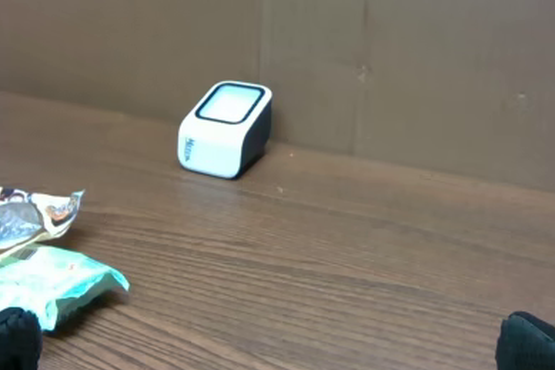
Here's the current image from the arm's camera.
For the fingers to line up with the teal pack located at (x=46, y=280), the hand should shift 175 millimetres left.
The forward offset of the teal pack located at (x=46, y=280) from the gripper's fingertips along the approach axis is 204 millimetres.
